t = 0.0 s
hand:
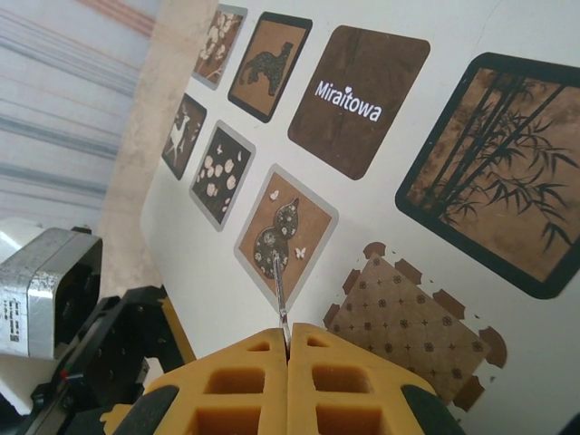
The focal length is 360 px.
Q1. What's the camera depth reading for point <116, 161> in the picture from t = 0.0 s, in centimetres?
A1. 57.4 centimeters

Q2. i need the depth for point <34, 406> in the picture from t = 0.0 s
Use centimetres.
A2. 15.4 centimeters

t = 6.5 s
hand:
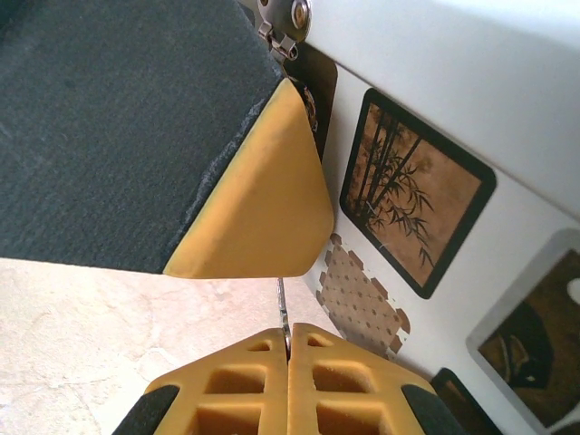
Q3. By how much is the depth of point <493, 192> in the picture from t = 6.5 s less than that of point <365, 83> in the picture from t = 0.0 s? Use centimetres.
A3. 5.7 centimeters

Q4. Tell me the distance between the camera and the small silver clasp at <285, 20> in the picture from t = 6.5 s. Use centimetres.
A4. 7.5 centimeters

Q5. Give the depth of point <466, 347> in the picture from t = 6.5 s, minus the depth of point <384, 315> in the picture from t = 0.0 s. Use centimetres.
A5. -2.8 centimeters

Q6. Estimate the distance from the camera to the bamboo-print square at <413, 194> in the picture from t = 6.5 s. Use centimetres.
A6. 5.9 centimeters

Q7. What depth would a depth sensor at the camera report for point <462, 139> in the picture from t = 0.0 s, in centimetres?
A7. 7.9 centimeters

